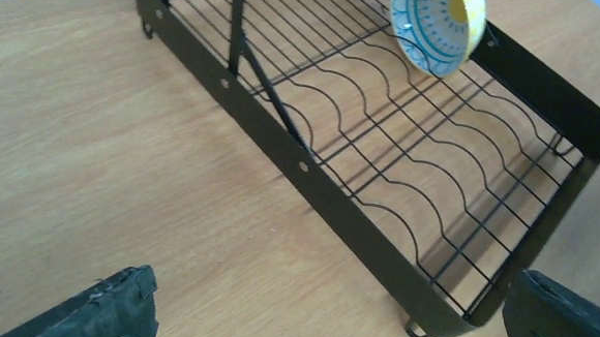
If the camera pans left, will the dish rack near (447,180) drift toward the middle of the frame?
no
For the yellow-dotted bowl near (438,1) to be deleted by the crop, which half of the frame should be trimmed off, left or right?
right
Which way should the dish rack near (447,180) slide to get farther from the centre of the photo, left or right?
right
